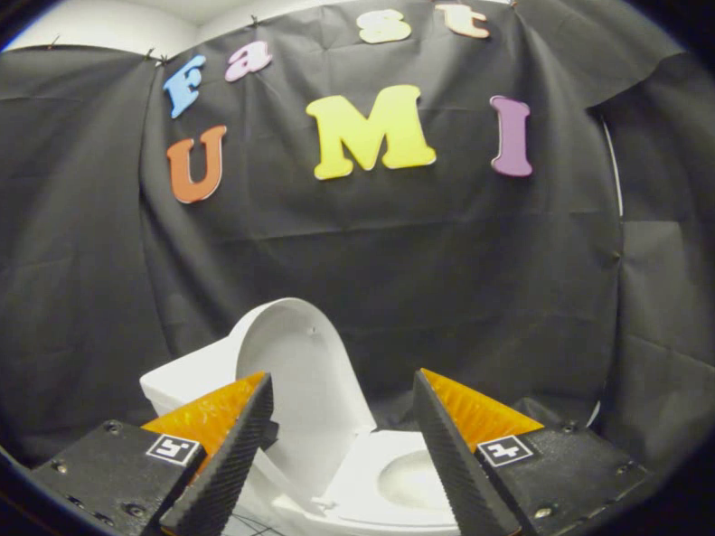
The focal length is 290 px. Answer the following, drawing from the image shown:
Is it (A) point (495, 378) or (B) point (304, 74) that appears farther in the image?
(A) point (495, 378)

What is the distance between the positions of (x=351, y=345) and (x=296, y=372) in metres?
0.606

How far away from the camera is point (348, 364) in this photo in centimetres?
59.6

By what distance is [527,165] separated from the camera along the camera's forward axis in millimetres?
754

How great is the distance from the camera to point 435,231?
90.0 centimetres

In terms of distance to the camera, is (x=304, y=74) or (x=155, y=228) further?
(x=155, y=228)

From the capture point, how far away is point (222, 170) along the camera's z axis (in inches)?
38.07

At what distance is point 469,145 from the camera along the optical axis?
789 mm

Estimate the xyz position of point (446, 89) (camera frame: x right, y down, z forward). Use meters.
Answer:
(0.295, -0.661, 0.742)

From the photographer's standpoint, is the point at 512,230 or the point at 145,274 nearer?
the point at 512,230

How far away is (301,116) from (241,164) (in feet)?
0.977

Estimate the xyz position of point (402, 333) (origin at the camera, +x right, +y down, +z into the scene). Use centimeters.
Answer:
(16.4, 27.3, 102.1)

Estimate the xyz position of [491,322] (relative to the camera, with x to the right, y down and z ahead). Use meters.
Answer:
(0.480, 0.224, 0.950)

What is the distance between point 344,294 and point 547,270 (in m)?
0.716

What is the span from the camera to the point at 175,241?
1.023 m

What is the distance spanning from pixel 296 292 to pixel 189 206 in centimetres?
61.8

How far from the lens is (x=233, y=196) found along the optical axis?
986 mm

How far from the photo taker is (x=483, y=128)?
761 mm

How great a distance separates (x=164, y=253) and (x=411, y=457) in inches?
49.27

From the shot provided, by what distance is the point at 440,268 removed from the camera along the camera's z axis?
0.932 m

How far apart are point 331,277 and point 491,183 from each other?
0.649m
